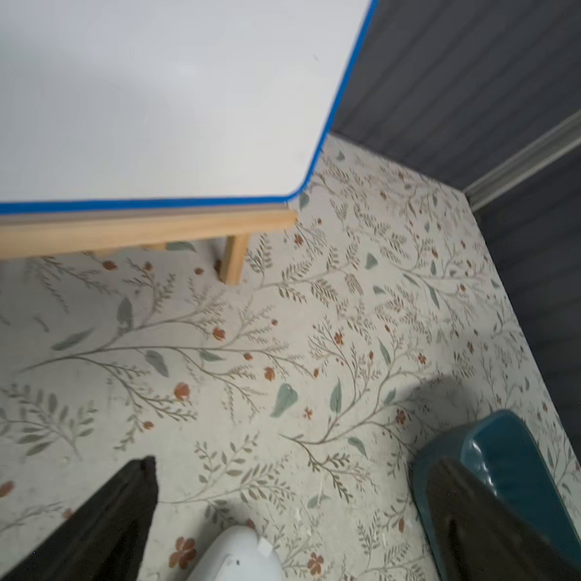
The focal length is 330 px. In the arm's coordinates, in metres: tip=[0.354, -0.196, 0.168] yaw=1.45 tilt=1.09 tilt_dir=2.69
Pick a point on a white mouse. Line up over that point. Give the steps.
White mouse: pixel (241, 558)
Spot straight below the gripper: (161, 484)
Error right in the picture ≈ 0.052 m
Error up in the picture ≈ -0.038 m
Picture right, in the arm's axes = (cos(yaw), sin(yaw)) = (cos(1.45), sin(1.45)) = (0.121, 0.993)
Picture up, in the arm's axes = (-sin(yaw), cos(yaw)) = (-0.993, 0.121)
Move = error right × picture right + error up × picture up = 0.052 × (0.121, 0.993) + (-0.038) × (-0.993, 0.121) = (0.044, 0.047) m
New position = tip + move = (0.354, -0.196) + (0.044, 0.047) = (0.398, -0.149) m
Length of the move = √(0.044² + 0.047²) = 0.064 m
Lined up already (within 0.02 m)? 0.064 ≥ 0.02, so no
